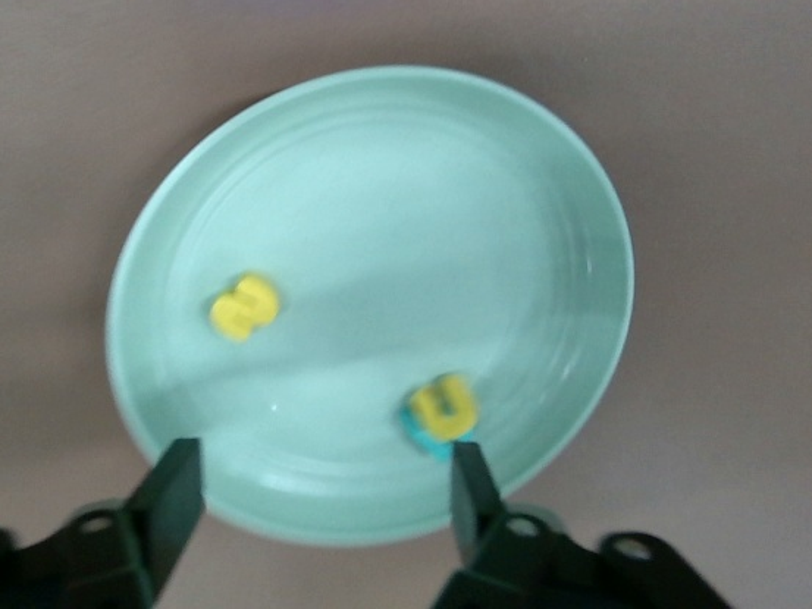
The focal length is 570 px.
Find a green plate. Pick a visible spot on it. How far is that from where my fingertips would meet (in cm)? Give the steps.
Where the fingertips would meet: at (330, 465), depth ≈ 16.4 cm
Green plate: at (438, 231), depth ≈ 22.2 cm
Forward = object depth - fingertip depth = 22.2 - 16.4 = 5.8 cm
Right of the fingertips ≈ 3.8 cm
Down from the fingertips ≈ -7.1 cm
Straight-line distance = sqrt(forward^2 + right^2 + down^2) = sqrt(5.8^2 + 3.8^2 + (-7.1)^2) = 9.9 cm
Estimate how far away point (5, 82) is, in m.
0.183
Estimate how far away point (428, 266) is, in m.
0.228
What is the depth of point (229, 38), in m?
0.190
